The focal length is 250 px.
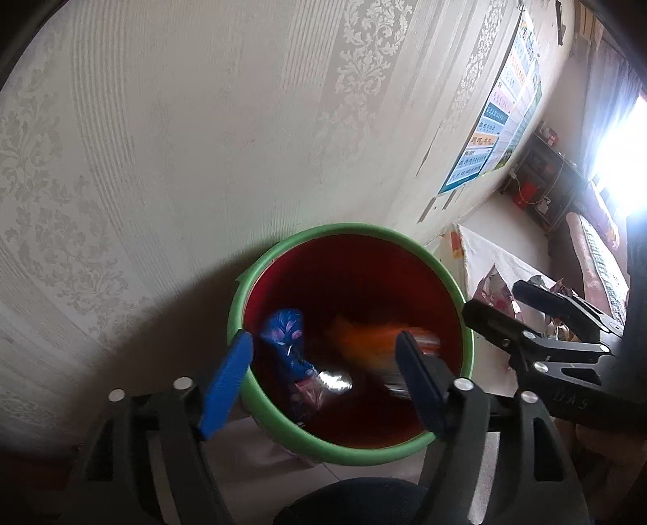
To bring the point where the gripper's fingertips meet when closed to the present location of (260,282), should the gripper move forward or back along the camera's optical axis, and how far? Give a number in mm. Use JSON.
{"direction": "forward", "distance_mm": 104}

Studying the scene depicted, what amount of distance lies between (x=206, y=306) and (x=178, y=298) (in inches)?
1.77

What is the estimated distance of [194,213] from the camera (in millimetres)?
170

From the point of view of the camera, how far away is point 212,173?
0.156 metres

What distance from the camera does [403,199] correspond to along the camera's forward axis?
440mm

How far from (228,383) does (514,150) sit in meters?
1.774

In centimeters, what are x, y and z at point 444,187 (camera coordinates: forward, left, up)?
(56.8, -31.2, 21.9)

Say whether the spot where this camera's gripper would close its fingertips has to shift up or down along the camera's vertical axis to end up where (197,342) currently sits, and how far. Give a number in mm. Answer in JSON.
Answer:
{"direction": "down", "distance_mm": 63}

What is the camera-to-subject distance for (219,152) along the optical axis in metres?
0.147

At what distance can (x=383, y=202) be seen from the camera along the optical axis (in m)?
0.387

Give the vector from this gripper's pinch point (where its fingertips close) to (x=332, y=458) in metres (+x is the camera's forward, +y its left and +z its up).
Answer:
(0.001, -0.006, -0.091)

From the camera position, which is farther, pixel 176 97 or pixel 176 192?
pixel 176 192

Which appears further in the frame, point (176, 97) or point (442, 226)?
point (442, 226)

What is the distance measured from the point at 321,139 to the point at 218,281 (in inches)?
6.95

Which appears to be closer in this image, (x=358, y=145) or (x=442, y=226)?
(x=358, y=145)

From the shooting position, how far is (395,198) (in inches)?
16.08

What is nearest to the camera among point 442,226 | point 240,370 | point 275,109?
point 240,370

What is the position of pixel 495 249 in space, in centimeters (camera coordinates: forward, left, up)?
(38.7, -32.3, 4.2)

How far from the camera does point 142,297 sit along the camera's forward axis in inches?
7.17

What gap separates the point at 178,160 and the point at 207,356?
1.038 feet

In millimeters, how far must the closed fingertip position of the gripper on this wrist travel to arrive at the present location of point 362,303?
233

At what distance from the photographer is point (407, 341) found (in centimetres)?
10.0

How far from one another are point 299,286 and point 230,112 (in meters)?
0.226

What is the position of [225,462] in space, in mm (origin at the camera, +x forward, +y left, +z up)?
(430, 237, -459)

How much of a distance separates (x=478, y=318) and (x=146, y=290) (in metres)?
0.255

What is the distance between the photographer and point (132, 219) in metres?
0.131

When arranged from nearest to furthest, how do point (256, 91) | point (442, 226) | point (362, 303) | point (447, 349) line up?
point (256, 91)
point (447, 349)
point (362, 303)
point (442, 226)
